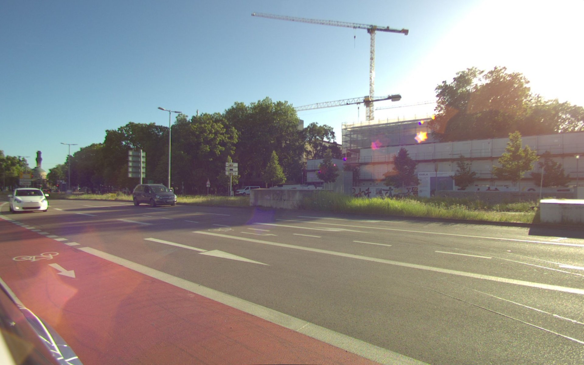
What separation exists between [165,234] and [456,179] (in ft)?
137

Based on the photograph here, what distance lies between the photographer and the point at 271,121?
78566 mm

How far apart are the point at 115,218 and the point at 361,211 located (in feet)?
39.1

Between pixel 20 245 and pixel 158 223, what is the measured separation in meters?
4.94

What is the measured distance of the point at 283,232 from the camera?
31.8 feet

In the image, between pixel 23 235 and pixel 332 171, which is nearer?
pixel 23 235

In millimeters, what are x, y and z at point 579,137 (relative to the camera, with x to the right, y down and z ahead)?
(35128, -5097, 36538)

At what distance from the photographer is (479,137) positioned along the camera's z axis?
48665 mm

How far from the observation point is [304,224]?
11247mm

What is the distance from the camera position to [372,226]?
10503 mm

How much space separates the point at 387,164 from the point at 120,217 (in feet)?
144

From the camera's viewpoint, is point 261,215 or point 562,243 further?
point 261,215

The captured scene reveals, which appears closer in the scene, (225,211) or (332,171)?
(225,211)

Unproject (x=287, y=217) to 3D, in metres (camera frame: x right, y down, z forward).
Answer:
(0.02, 1.61, 13.86)

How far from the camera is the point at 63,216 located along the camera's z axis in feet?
54.2

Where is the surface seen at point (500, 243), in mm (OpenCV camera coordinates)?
(4915, 1396, 7010)

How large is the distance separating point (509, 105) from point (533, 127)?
15.5 ft

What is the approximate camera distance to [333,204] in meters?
15.2

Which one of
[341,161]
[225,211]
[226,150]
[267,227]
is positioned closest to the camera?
[267,227]

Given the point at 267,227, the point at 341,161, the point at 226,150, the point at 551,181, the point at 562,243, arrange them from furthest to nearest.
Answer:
the point at 341,161
the point at 226,150
the point at 551,181
the point at 267,227
the point at 562,243

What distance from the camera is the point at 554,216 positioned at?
976cm

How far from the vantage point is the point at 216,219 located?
1367 centimetres

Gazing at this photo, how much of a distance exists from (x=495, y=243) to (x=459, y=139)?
168 feet
